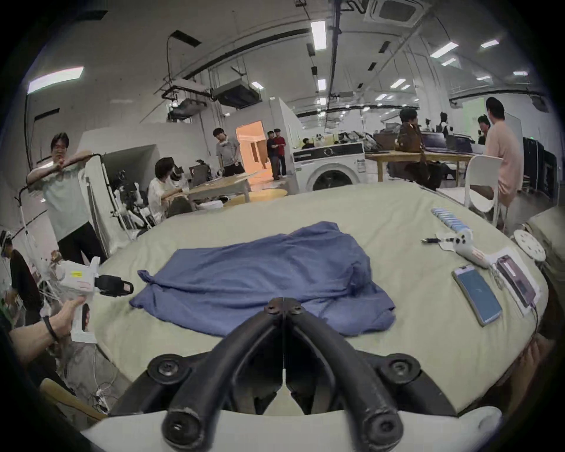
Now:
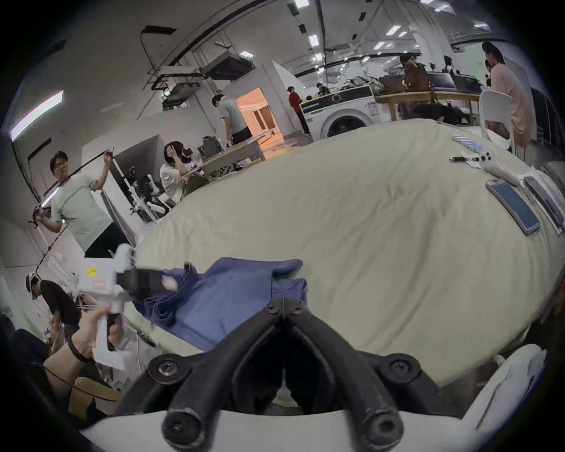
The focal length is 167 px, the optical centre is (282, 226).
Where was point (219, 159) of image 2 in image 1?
[205, 191]
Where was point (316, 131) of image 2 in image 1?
[303, 181]
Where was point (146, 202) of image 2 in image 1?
[127, 210]
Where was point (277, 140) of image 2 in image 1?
[267, 176]
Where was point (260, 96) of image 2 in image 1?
[260, 130]
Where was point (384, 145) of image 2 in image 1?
[363, 213]
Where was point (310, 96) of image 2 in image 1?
[306, 139]
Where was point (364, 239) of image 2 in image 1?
hidden
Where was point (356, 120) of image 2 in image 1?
[343, 175]
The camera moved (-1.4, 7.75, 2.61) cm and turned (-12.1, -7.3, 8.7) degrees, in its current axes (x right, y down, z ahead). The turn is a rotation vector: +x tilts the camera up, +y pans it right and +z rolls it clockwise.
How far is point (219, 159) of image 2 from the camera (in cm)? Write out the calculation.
Match in image 1: (205, 191)
Lens distortion: too large to triangulate
Depth by eye ≈ 125.7 cm
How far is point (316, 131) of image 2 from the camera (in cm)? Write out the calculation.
Match in image 1: (303, 181)
Lens distortion: too large to triangulate
Depth by eye ≈ 119.0 cm
